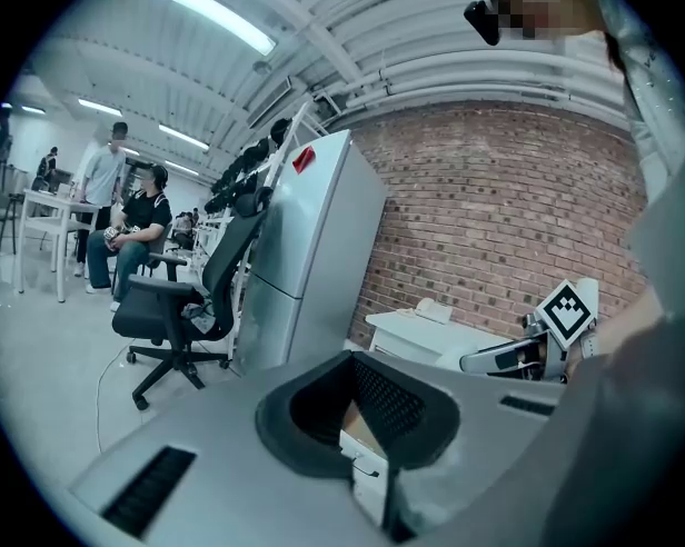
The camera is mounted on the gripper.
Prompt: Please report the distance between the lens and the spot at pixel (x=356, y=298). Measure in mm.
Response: 1107 millimetres

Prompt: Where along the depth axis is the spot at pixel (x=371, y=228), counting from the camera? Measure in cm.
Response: 104.1 centimetres

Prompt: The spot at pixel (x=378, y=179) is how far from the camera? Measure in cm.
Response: 96.8 centimetres

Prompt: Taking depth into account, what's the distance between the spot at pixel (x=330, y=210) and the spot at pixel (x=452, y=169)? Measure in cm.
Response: 90.1 centimetres

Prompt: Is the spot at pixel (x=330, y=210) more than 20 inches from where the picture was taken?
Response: yes

